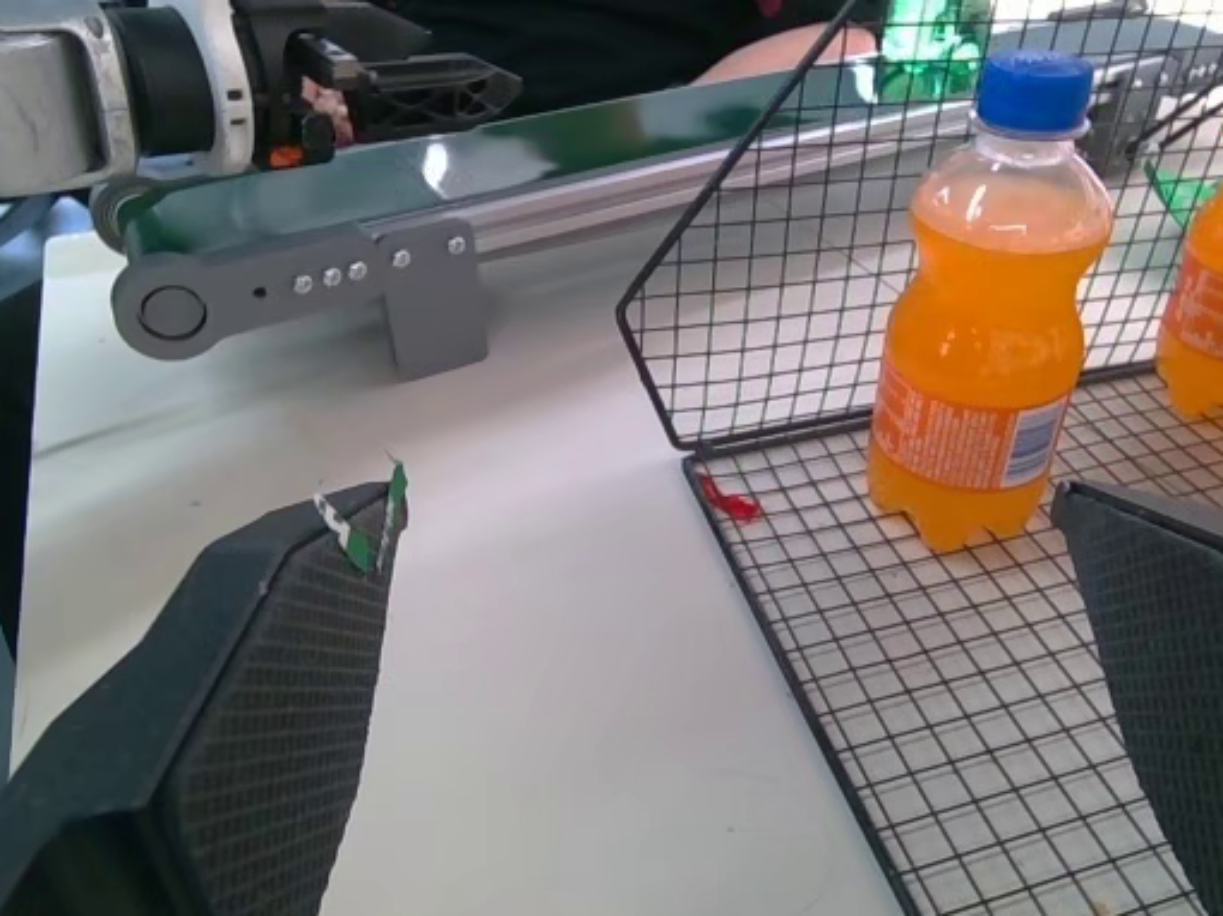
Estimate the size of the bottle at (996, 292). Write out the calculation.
Physical size ≈ 16.0 cm
Opposite edges: (947, 549), (1043, 53)
Apparent size = √((1043 − 947)² + (549 − 53)²) = 505 px
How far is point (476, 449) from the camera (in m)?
0.381
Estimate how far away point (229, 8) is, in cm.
32.5
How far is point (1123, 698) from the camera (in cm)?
9.0
